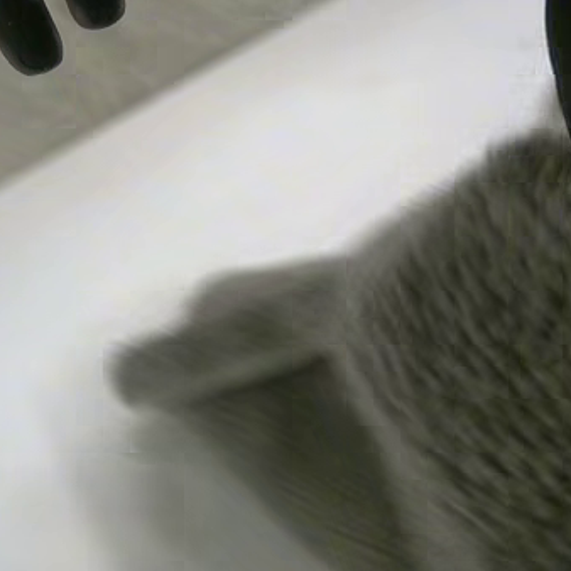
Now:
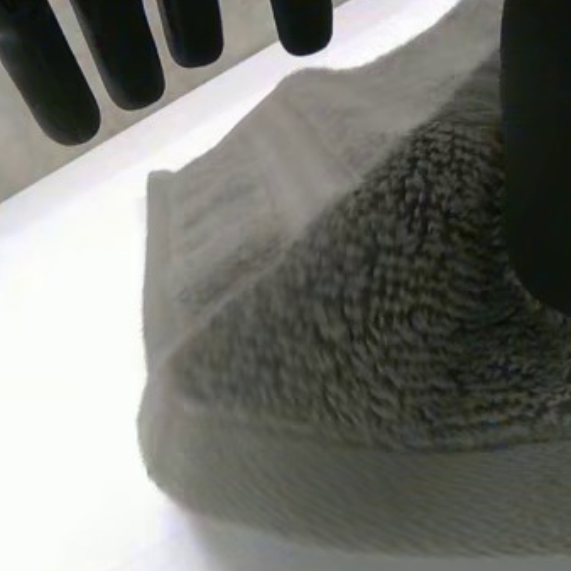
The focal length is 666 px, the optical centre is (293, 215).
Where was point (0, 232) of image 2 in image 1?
out of view
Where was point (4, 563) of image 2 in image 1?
out of view
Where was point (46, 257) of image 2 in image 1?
out of view
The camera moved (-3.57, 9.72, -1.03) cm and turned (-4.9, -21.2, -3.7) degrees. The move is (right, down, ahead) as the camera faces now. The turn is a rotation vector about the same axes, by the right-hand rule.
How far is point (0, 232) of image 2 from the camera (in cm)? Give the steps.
Same point in image 1: out of view, so can't triangulate
Depth ≈ 56.7 cm
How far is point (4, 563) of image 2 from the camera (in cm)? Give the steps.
Same point in image 1: out of view, so can't triangulate
Depth ≈ 20.3 cm
